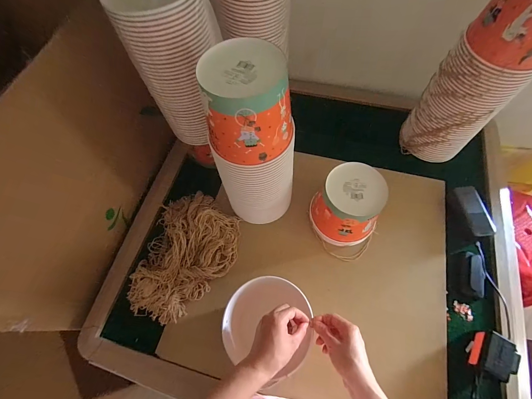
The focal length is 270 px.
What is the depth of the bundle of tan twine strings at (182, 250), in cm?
63.8
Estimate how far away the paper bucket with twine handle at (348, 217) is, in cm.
61.0
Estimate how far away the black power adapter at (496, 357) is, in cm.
51.9
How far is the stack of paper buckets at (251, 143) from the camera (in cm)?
52.6
